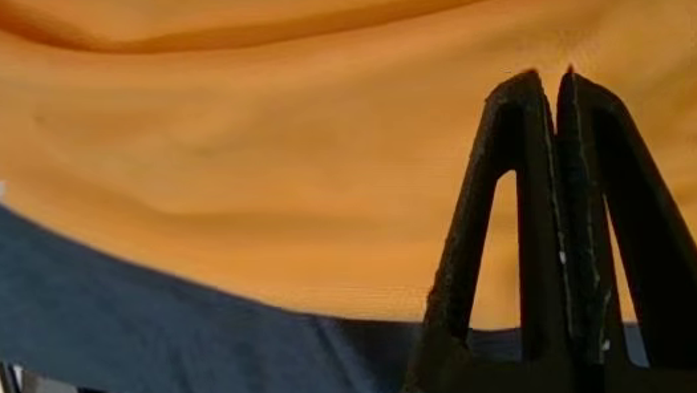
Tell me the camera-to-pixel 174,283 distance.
about 0.230 meters
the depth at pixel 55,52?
about 0.163 meters
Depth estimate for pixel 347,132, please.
about 0.147 meters
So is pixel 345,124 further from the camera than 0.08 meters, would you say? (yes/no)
yes
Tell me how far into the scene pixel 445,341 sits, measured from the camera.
about 0.086 meters
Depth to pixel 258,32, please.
about 0.146 meters
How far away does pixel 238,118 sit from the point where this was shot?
about 0.153 meters
